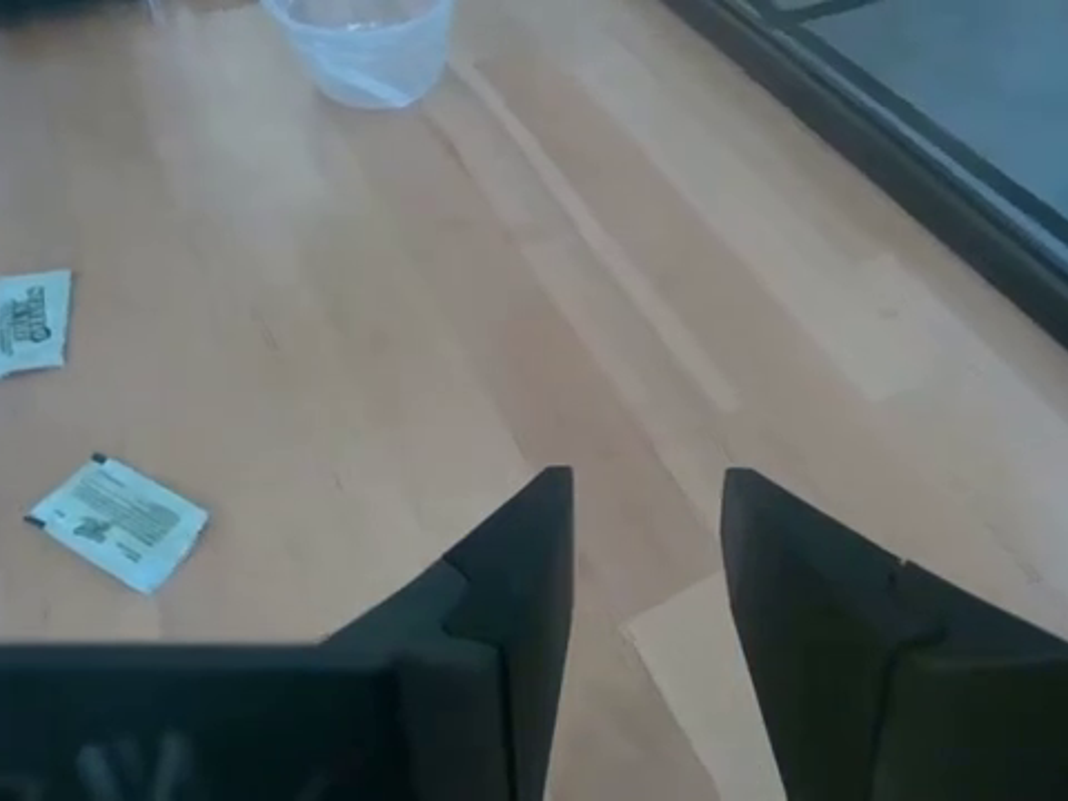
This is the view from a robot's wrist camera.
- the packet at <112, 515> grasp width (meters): 0.035
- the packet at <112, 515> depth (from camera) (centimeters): 27.0
